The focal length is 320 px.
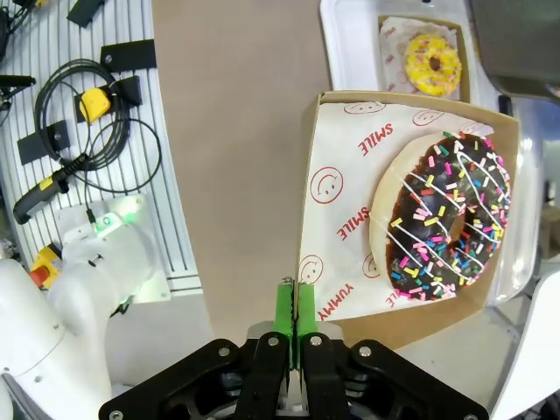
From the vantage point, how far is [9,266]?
26.9cm

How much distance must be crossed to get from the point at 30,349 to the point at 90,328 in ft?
0.401

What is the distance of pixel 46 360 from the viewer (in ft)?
0.845

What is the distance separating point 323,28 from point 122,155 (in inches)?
17.34

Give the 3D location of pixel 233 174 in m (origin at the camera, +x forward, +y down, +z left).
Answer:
(0.450, -0.062, 0.069)

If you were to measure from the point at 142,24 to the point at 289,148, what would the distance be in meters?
0.404

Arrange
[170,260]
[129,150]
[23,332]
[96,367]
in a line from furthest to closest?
[170,260] > [129,150] > [96,367] > [23,332]

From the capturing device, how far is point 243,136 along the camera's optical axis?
435 millimetres

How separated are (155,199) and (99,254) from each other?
17.2cm

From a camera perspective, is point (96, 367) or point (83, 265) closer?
point (96, 367)

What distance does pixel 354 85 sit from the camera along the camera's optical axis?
0.414m

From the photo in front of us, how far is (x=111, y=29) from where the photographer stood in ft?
1.624

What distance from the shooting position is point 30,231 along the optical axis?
0.587m

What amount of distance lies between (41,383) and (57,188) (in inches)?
16.58

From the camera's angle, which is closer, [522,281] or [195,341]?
[522,281]

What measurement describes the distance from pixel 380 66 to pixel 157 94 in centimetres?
39.9

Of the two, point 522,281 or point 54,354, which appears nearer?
point 54,354

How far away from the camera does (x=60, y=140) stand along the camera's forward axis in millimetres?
535

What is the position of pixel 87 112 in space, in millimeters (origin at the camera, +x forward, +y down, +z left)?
(500, -199, 368)

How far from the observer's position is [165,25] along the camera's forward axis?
38.1 cm

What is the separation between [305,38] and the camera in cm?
39.9

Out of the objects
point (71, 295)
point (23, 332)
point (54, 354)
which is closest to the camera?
point (23, 332)

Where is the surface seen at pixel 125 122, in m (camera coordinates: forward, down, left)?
(0.541, -0.184, 0.299)
